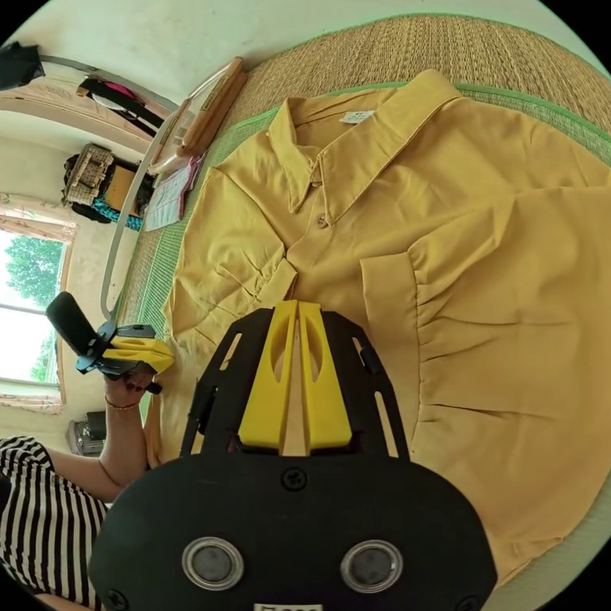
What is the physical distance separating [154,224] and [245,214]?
60.3cm

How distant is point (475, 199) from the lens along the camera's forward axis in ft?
0.500

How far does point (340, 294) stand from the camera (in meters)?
0.227

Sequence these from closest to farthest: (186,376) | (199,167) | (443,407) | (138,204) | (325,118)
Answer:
(443,407), (325,118), (186,376), (199,167), (138,204)

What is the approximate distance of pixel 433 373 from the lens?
166 millimetres

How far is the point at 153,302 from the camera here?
58.0 cm

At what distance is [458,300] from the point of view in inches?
6.18

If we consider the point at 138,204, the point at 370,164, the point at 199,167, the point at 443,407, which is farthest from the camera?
the point at 138,204

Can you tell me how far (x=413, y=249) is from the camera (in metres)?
0.174

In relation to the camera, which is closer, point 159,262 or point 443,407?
point 443,407

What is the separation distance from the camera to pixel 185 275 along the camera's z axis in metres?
0.419

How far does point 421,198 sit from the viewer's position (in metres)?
0.186

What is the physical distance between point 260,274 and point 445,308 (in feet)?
0.753

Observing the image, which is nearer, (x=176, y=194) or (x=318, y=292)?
(x=318, y=292)

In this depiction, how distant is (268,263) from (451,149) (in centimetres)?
25.8

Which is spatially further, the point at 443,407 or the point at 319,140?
the point at 319,140

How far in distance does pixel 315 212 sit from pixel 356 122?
0.144 metres

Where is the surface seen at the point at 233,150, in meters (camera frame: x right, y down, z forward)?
(-0.167, -0.369, 0.428)

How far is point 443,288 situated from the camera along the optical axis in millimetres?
156

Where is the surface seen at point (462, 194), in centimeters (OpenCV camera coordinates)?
(14.9, -10.4, 16.2)

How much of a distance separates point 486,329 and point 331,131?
1.042 feet

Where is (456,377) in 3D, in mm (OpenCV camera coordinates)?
(128, 60, 154)

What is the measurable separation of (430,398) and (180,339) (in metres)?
0.448
